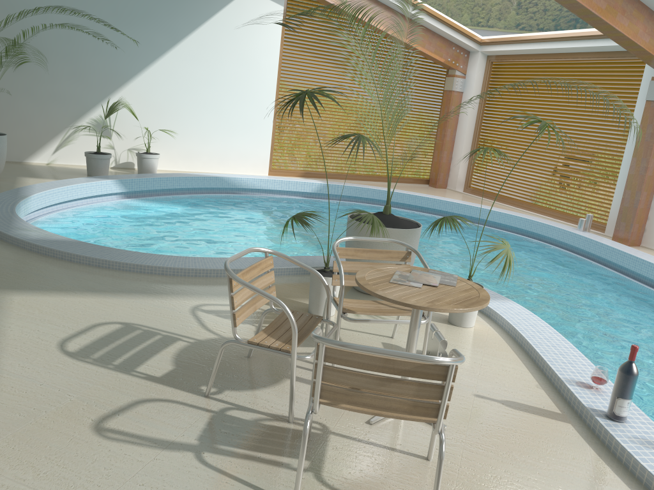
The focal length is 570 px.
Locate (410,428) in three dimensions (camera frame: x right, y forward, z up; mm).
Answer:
(436, 2942, -954)

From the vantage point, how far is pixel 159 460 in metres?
2.45

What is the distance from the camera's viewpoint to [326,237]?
26.4 ft

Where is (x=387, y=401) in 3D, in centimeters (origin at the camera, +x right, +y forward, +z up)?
(24, 223, -62)

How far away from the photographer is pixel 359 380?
87.0 inches

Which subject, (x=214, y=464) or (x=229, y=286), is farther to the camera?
(x=229, y=286)

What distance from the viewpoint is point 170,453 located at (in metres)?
2.51

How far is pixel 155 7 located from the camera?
9.84 m

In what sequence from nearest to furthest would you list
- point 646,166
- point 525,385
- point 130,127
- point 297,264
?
point 297,264 → point 525,385 → point 646,166 → point 130,127

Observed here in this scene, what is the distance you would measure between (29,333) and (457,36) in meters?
10.7

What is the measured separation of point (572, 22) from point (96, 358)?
1668 centimetres

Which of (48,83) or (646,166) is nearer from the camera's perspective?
(646,166)

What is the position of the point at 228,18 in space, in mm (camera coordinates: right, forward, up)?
(-1803, 10414, 4163)

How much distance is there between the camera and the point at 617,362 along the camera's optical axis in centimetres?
482

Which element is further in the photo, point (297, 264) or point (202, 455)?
point (297, 264)

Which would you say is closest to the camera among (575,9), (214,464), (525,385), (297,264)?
(214,464)

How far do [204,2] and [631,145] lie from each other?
7647 mm

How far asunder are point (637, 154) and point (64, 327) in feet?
27.3

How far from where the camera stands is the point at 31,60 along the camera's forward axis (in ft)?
30.4

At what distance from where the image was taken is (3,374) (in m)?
2.98

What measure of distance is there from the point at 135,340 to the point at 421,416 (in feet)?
6.74

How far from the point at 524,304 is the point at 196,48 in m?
7.47

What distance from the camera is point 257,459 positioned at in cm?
254
